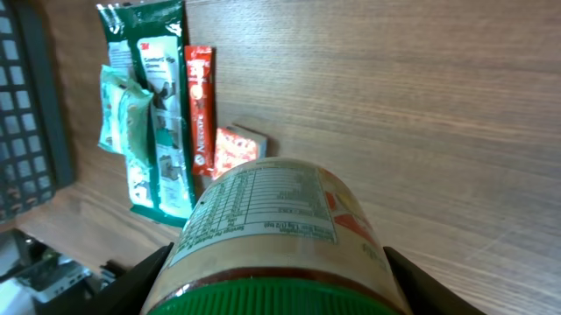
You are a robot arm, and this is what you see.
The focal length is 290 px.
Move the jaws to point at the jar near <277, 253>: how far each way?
About 0.000 m right and 0.026 m up.

